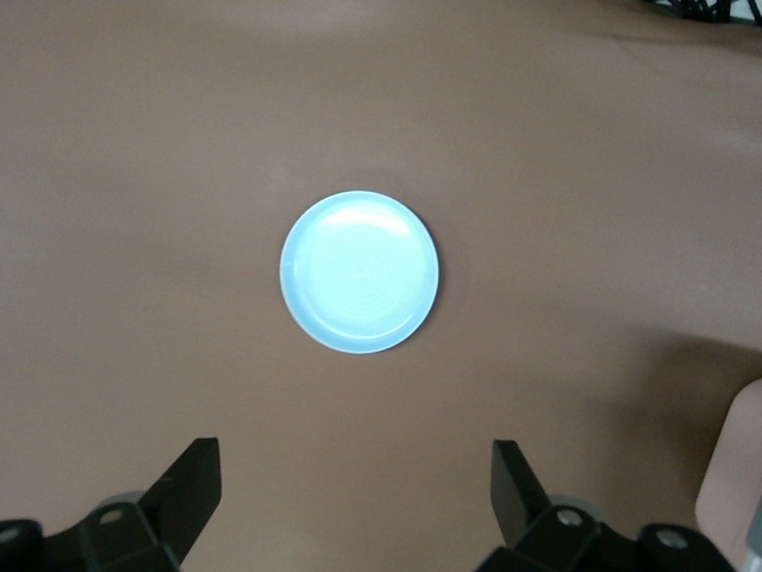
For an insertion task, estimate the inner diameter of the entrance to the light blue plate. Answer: ~168mm.
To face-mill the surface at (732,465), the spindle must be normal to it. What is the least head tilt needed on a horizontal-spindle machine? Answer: ~10°.
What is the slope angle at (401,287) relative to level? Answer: ~5°.
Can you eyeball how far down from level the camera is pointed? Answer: ~78°.
